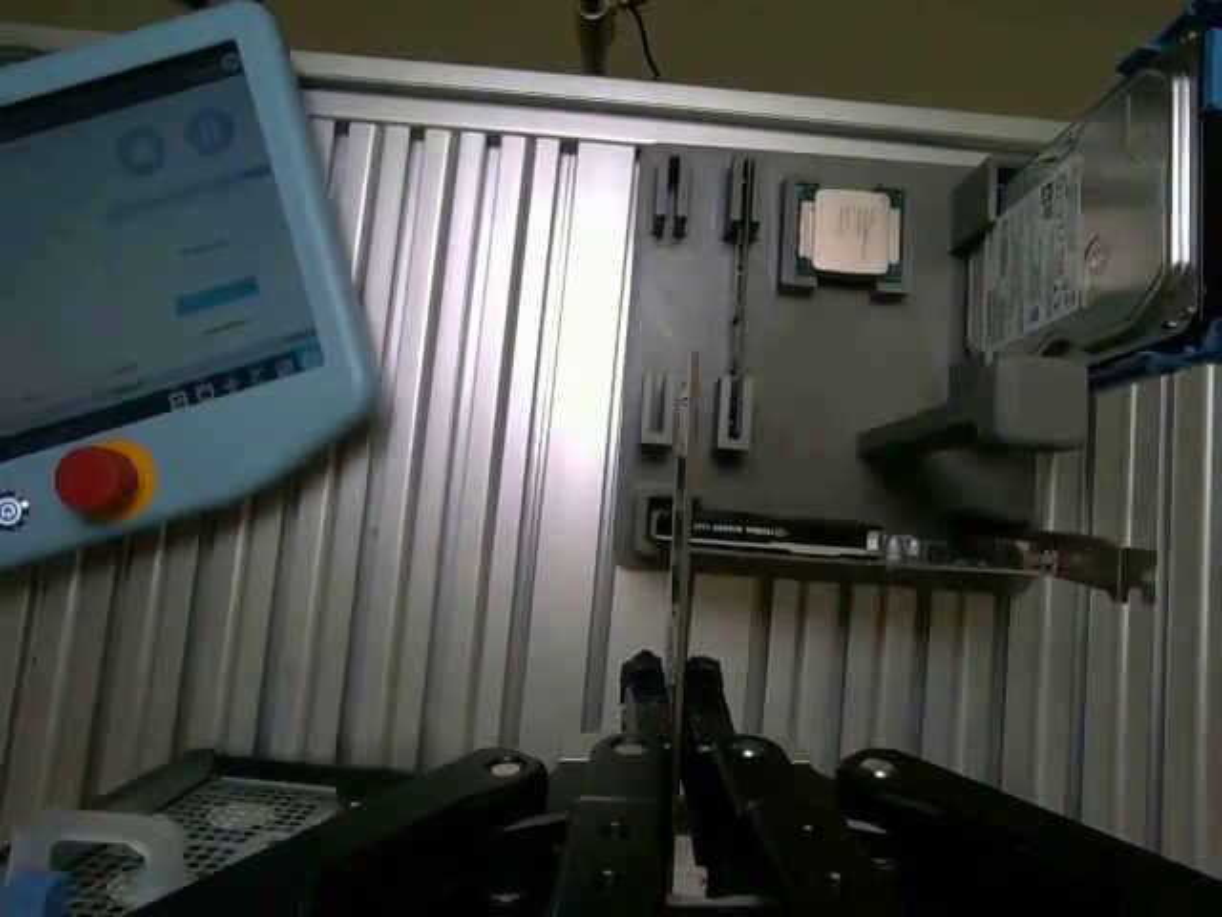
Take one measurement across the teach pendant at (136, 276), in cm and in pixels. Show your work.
Actual span ≈ 22.8 cm
Endpoints: (75, 49), (199, 510)
Span in pixels = √((199 − 75)² + (510 − 49)²) = 477 px
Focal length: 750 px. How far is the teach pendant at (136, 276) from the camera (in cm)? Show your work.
Depth = focal length × actual span / span in pixels = 750 × 22.8 / 477 = 35.8 cm
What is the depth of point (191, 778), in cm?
33.0
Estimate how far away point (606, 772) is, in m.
0.102
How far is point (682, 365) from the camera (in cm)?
37.1
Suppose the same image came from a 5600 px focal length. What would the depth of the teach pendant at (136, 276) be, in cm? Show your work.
Depth = focal length × actual span / span in pixels = 5600 × 22.8 / 477 = 267.7 cm
